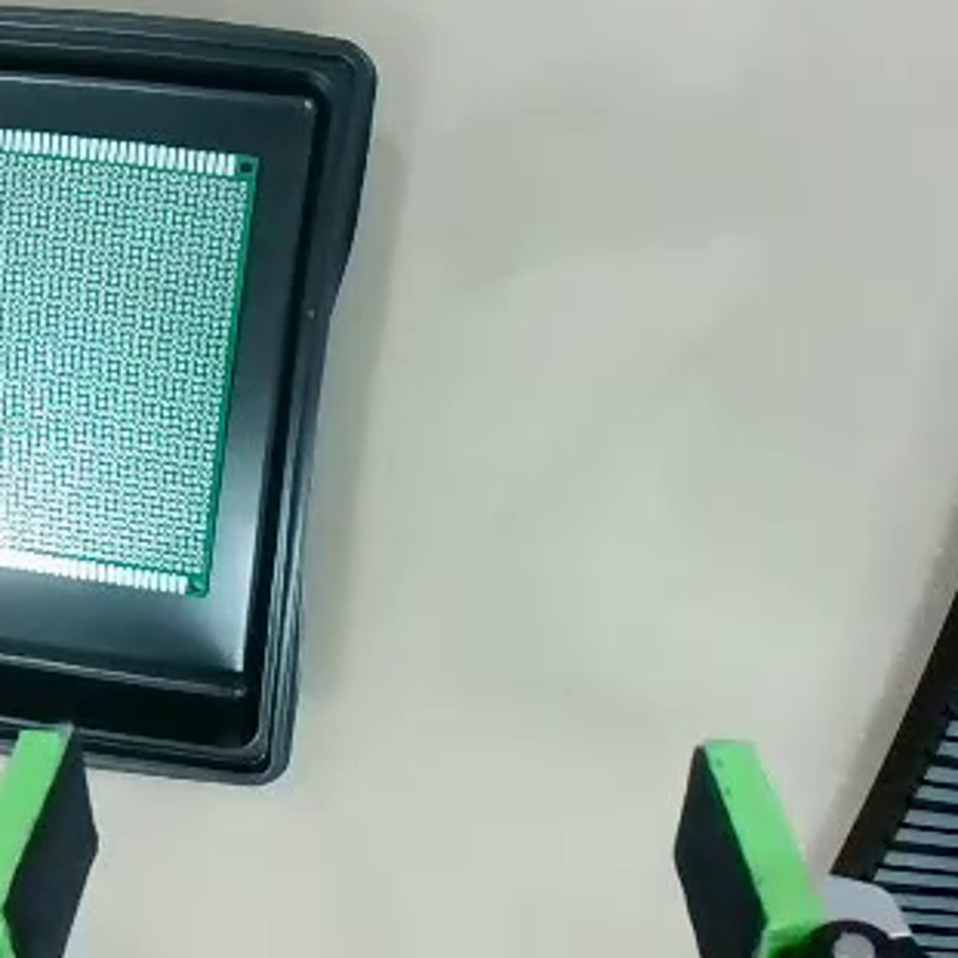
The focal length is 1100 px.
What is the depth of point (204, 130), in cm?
26.6
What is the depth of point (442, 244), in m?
0.275
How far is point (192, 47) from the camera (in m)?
0.237
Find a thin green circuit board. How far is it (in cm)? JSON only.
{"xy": [97, 257], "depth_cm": 27.4}
